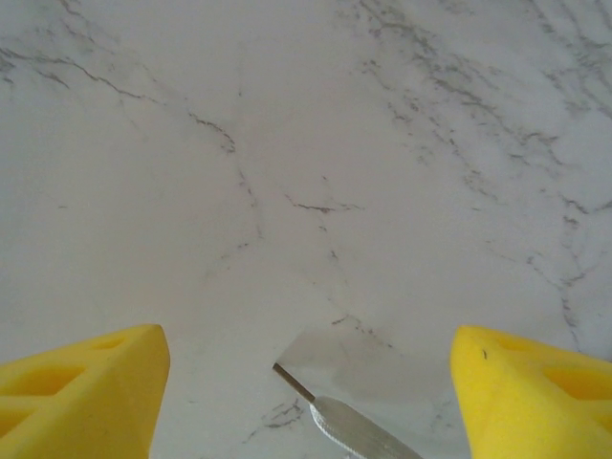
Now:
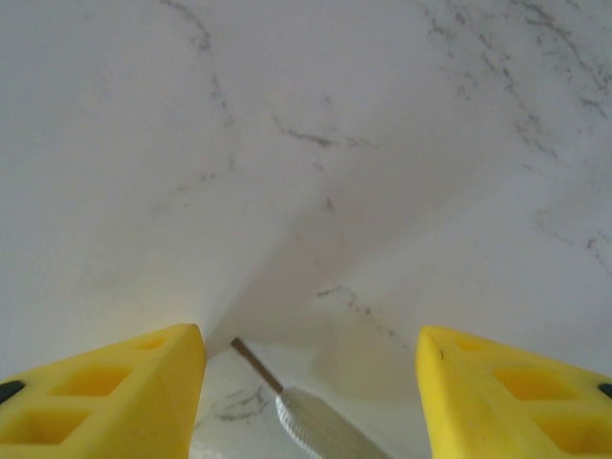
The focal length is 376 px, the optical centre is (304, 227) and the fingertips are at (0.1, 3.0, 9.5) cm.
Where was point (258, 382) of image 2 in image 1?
[295, 395]
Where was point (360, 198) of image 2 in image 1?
[355, 247]
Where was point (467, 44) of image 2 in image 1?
[421, 125]
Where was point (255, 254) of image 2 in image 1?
[283, 298]
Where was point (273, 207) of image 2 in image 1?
[292, 262]
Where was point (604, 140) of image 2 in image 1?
[530, 182]
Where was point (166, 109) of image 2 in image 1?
[208, 199]
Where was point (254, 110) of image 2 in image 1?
[272, 192]
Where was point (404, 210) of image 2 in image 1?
[390, 253]
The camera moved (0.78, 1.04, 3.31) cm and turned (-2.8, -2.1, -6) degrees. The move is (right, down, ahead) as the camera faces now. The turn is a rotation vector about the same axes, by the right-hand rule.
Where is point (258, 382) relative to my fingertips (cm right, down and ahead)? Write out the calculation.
In image 1: (295, 395)
Lens distortion: small
With the camera's turn undone = (295, 395) rotated by (2.8, 2.1, 6) degrees = (293, 372)
Shift in x = 293 - 258 = 35 px
Pixels from centre = 293 - 304 = -11 px
Depth = (focal length · move right - pixels from centre · move ahead) / shift = (376 · 0.78 - (-11) · 3.31) / 35 = (293.28 - (-36.41)) / 35 = 329.69 / 35 = 9.4 cm
Right of the camera = (x - centre x) · depth / focal length = (258 - 304) · 9.4 / 376 = -1.2 cm
Down from the camera = (y - centre y) · depth / focal length = (382 - 227) · 9.4 / 376 = 3.9 cm
From the fingertips = (right, down, depth) - fingertips = (-1.2, 3.9, 9.4) - (0.1, 3.0, 9.5) = (-1.3, 0.9, -0.1) cm
Between the fingers? yes
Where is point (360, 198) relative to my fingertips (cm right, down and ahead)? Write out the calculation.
In image 1: (355, 247)
Lens distortion: small
With the camera's turn undone = (355, 247) rotated by (2.8, 2.1, 6) degrees = (368, 235)
Shift in y = 235 - 198 = 37 px
Pixels from centre = 235 - 227 = 8 px
Depth = (focal length · move down - pixels from centre · move ahead) / shift = (376 · 1.04 - 8 · 3.31) / 37 = (391.04 - 26.48) / 37 = 364.56 / 37 = 9.9 cm
Right of the camera = (x - centre x) · depth / focal length = (360 - 304) · 9.9 / 376 = 1.5 cm
Down from the camera = (y - centre y) · depth / focal length = (198 - 227) · 9.9 / 376 = -0.8 cm
From the fingertips = (right, down, depth) - fingertips = (1.5, -0.8, 9.9) - (0.1, 3.0, 9.5) = (1.4, -3.8, 0.4) cm
Between the fingers? no
